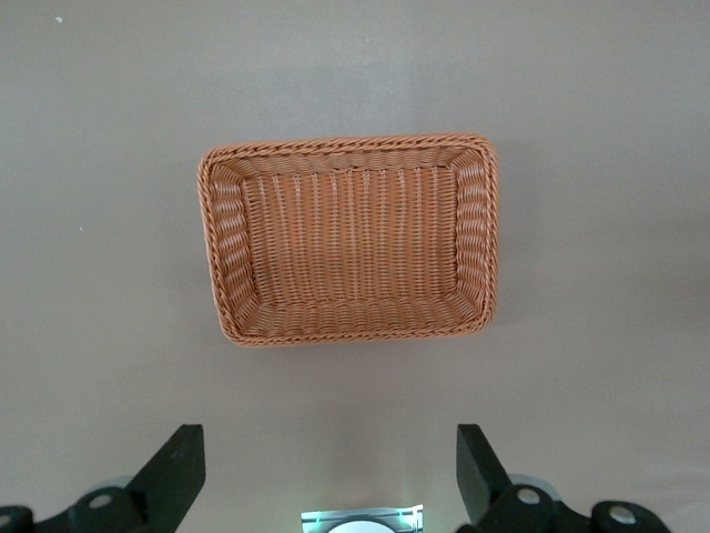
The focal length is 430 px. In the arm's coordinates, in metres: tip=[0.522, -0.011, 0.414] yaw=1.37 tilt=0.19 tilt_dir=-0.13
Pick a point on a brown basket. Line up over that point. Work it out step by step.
Brown basket: pixel (341, 239)
Spot straight below the gripper: (345, 230)
Offset right in the image ≈ -0.006 m
Offset up in the image ≈ -0.010 m
Image right, in the arm's axes = (cos(yaw), sin(yaw)) = (cos(1.37), sin(1.37)) = (0.199, 0.980)
Image up, in the arm's axes = (-sin(yaw), cos(yaw)) = (-0.980, 0.199)
Move = offset right × image right + offset up × image up = -0.006 × (0.199, 0.980) + (-0.010) × (-0.980, 0.199) = (0.009, -0.008) m
New position = tip + move = (0.522, -0.011) + (0.009, -0.008) = (0.531, -0.019) m
Distance to move = √(0.009² + (-0.008)²) = 0.012 m
Lined up already (within 0.02 m)? 0.012 < 0.02, so yes
